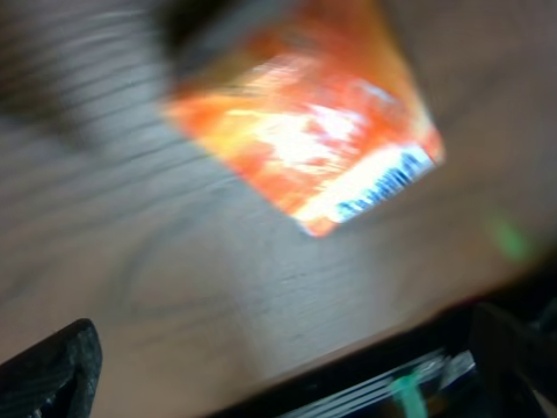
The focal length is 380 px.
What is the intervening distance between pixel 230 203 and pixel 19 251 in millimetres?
79

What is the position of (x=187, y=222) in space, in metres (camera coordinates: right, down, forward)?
(-0.036, 0.005, 0.149)

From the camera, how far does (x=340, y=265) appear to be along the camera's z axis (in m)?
0.198

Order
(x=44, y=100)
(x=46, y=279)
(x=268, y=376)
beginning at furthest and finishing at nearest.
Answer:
(x=268, y=376)
(x=46, y=279)
(x=44, y=100)

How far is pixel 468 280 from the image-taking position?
251 millimetres

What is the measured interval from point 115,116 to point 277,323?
0.153 meters

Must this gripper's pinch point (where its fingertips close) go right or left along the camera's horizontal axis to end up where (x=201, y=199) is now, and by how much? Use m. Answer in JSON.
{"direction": "left", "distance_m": 0.028}

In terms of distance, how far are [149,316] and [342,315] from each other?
0.385 feet

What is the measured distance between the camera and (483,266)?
0.243m

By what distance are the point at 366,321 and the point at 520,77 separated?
16.8 cm

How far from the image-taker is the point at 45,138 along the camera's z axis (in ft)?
0.365

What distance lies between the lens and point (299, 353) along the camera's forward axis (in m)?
0.257

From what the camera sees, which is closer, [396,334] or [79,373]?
[79,373]

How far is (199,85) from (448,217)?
0.504 ft

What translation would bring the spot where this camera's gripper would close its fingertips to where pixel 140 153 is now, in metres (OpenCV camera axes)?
(-0.044, -0.053, 0.028)

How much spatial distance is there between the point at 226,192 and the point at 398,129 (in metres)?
0.067

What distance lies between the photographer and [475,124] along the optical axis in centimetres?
15.5

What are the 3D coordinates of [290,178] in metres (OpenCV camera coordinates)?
(0.004, -0.009, 0.111)

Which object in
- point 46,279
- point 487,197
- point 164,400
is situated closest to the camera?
point 46,279

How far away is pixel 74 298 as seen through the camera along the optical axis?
0.161m

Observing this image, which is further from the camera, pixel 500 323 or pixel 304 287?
pixel 304 287

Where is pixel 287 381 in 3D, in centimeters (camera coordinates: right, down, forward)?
(0.7, 13.0, 28.4)

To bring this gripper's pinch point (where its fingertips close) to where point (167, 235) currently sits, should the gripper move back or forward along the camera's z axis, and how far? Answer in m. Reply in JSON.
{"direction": "forward", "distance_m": 0.056}

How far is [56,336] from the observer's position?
82 mm

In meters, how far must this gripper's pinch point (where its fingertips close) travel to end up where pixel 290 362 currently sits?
0.183

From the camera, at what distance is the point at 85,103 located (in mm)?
108

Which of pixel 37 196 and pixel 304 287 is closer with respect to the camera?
pixel 37 196
